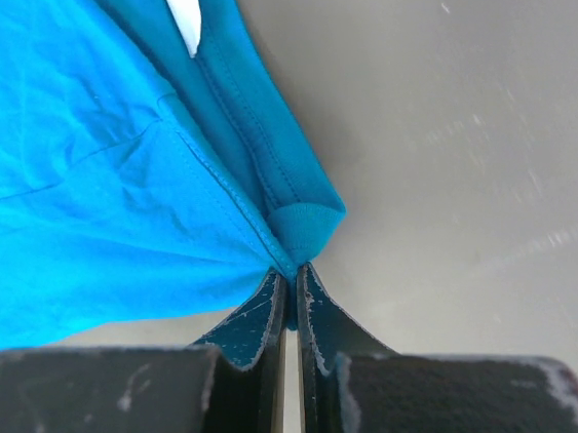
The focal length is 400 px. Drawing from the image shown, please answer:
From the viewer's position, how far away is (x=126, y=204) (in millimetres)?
163

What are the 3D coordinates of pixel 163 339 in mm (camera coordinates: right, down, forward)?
(-66, 65, 213)

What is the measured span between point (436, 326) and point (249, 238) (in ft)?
0.308

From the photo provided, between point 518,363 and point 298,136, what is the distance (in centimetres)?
12.7

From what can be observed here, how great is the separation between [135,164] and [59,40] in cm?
5.4

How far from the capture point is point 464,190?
0.509 ft

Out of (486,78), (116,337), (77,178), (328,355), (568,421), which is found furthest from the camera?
(116,337)

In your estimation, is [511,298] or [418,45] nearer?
[418,45]

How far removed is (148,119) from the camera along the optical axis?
0.504 ft

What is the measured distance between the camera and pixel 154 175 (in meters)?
0.159

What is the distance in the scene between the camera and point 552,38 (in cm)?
13.2

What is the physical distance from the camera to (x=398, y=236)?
0.167m

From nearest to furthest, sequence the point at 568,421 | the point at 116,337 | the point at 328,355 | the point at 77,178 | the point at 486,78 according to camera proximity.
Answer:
1. the point at 568,421
2. the point at 328,355
3. the point at 486,78
4. the point at 77,178
5. the point at 116,337

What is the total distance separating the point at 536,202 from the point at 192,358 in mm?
157

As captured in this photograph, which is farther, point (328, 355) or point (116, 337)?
point (116, 337)

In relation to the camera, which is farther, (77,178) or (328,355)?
(77,178)

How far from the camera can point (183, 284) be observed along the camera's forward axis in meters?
0.170

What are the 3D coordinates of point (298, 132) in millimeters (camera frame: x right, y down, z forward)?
(4, -31, 151)

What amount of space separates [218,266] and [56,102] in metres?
0.090

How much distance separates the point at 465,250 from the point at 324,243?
59 millimetres

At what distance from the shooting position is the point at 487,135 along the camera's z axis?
0.147 m

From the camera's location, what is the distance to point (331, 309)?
0.098m

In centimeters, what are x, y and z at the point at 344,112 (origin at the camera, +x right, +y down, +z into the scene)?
(2.2, -4.0, 15.5)
